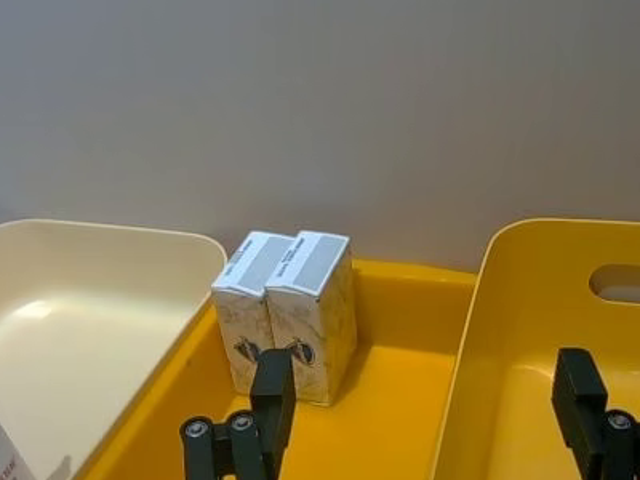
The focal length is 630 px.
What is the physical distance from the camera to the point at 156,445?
363 mm

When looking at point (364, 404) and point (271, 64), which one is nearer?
point (271, 64)

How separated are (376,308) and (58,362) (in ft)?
0.848

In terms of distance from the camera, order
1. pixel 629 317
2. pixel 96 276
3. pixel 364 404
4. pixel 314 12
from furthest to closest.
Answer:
pixel 96 276 > pixel 364 404 > pixel 629 317 > pixel 314 12

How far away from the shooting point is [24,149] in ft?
1.655

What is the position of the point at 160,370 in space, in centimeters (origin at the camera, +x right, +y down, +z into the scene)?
(-9.2, 7.7, 37.9)

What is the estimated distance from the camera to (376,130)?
0.382 m

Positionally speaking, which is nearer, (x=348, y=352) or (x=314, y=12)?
(x=314, y=12)

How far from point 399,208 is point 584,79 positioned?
0.467ft

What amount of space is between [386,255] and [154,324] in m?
0.213

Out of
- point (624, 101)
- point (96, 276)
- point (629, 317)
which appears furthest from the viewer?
point (96, 276)

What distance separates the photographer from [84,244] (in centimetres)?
53.4

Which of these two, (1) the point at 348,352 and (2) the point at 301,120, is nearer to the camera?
(2) the point at 301,120

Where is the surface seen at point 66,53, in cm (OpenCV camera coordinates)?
(-16.6, -12.3, 43.3)

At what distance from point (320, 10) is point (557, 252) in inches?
7.82

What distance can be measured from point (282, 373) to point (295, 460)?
0.834ft

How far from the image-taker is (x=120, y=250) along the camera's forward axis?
522 millimetres

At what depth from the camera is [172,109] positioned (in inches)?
16.90

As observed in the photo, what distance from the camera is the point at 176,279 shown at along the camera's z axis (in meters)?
0.514

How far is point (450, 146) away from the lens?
1.214 ft

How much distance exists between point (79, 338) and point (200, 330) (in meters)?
0.176

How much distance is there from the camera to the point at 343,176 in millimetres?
412

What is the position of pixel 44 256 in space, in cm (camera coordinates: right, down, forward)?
(-23.2, 1.4, 55.6)
